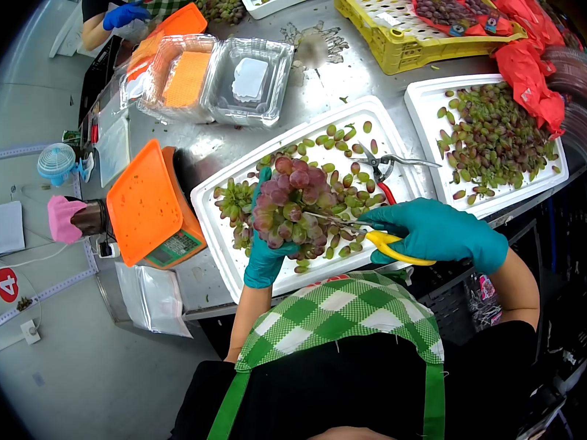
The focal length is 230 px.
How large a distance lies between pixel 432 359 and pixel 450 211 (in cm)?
13.7

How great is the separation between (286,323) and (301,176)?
146mm

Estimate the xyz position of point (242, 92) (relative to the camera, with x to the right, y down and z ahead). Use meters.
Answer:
(-0.104, -0.254, 0.392)

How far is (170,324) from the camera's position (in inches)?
25.34

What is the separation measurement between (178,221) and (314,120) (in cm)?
34.7

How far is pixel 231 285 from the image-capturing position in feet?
1.633

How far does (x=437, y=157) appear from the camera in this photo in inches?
14.09

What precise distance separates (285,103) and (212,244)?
1.183 feet

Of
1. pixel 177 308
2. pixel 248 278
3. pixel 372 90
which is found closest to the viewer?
pixel 248 278

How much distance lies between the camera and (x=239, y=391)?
0.515ft

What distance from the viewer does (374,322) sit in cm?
16.3

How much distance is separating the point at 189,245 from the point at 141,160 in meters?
0.252

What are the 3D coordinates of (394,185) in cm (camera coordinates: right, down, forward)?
(20.1, -7.0, 41.5)

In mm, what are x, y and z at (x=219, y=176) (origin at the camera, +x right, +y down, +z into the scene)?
(-163, -96, 474)

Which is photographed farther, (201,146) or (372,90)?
(201,146)

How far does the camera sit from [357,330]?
0.520ft

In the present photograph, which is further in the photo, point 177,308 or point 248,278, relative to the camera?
point 177,308

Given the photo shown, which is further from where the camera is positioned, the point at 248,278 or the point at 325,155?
the point at 325,155

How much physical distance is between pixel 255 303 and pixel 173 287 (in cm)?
42.8

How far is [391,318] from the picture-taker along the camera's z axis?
163mm

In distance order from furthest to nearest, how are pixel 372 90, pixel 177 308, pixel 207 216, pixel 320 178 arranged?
pixel 177 308 → pixel 207 216 → pixel 372 90 → pixel 320 178

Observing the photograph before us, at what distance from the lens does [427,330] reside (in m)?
0.169

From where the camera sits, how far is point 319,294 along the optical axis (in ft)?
0.773
